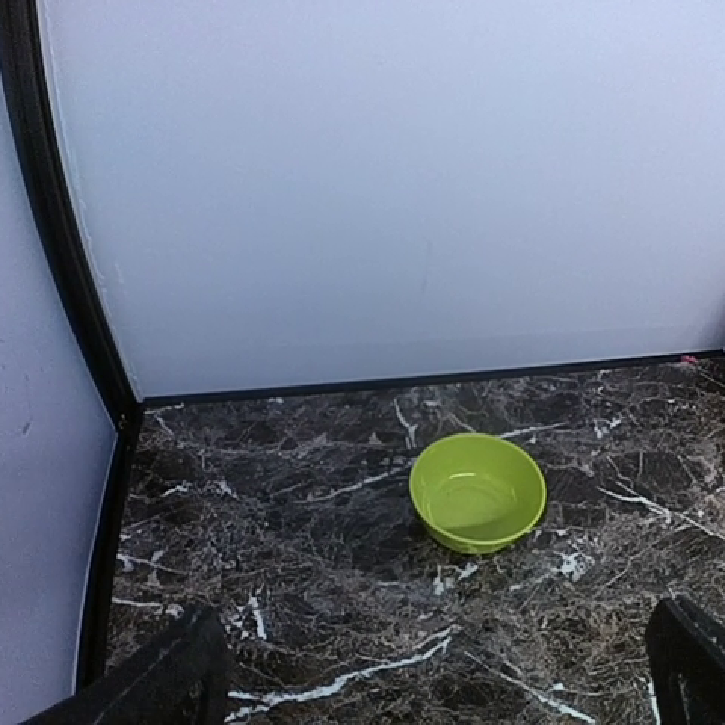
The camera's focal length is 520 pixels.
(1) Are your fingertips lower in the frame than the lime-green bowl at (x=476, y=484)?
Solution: yes
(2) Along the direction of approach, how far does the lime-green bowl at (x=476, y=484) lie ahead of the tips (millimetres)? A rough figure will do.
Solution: 314 mm
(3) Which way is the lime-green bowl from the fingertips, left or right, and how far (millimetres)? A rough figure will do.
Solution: right 39 mm
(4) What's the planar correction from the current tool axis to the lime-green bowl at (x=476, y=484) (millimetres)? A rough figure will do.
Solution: right 39 mm, down 198 mm
